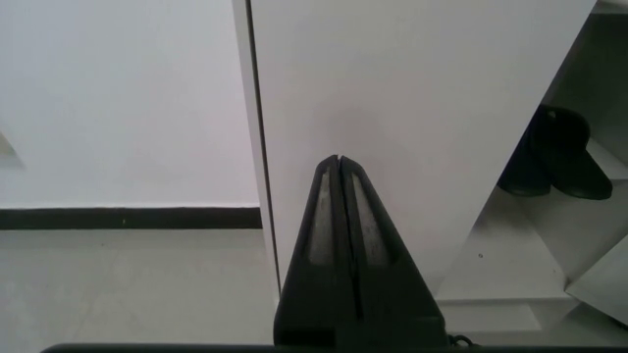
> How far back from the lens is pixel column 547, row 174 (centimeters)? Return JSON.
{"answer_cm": 44.1}
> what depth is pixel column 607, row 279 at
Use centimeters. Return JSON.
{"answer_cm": 49.3}
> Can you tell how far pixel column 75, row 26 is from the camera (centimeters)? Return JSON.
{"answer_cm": 51.4}
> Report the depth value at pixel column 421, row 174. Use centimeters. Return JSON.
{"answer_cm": 34.4}
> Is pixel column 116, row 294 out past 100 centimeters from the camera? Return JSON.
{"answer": false}
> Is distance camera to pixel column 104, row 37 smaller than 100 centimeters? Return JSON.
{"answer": true}
